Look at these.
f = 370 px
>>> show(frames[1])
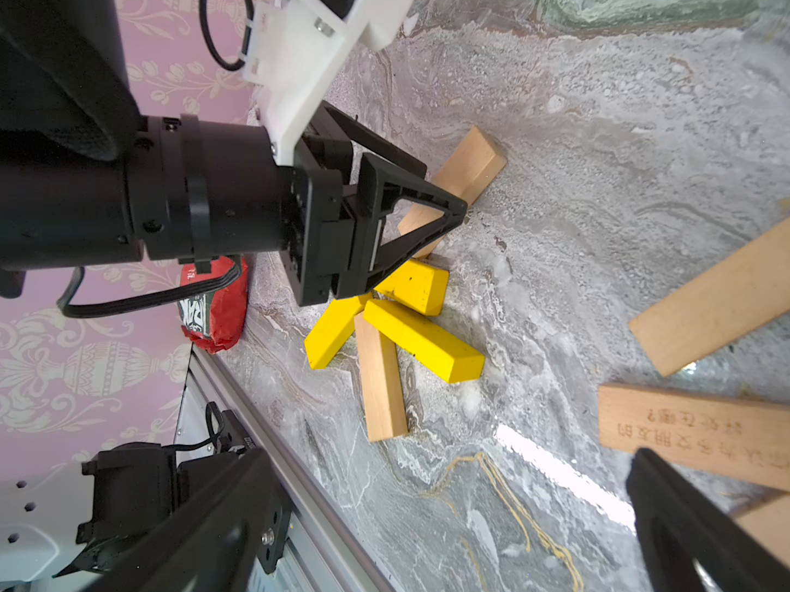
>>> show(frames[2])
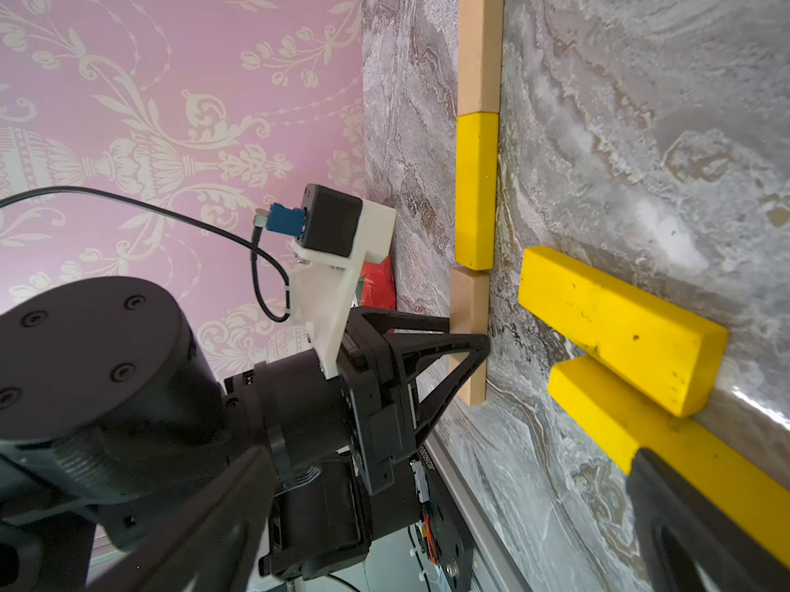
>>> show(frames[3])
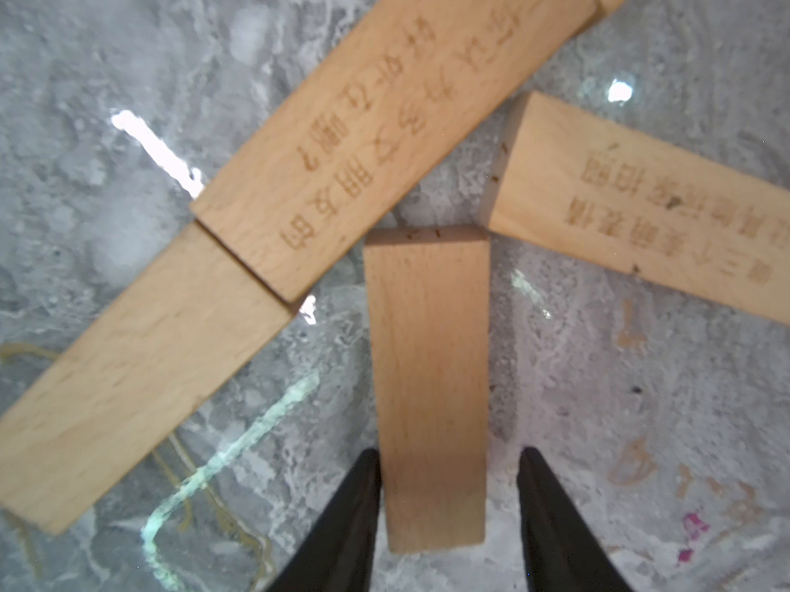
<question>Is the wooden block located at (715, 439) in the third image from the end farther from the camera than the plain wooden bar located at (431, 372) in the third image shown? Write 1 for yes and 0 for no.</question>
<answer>1</answer>
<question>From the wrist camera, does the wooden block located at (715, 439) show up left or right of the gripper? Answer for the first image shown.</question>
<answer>right</answer>
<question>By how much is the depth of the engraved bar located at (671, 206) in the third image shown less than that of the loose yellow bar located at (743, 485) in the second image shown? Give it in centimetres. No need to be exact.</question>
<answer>4</answer>
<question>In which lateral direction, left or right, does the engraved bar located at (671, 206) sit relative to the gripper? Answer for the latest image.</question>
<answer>right</answer>
